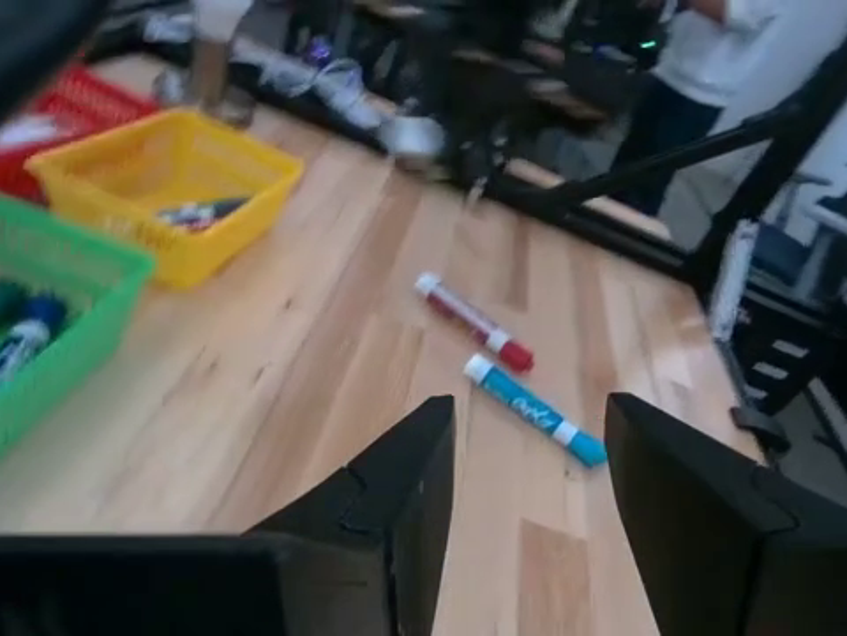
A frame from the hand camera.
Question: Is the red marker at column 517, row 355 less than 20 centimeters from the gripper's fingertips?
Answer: no

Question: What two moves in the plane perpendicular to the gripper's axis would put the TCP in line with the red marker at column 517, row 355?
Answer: right 1.6 centimeters, down 12.7 centimeters

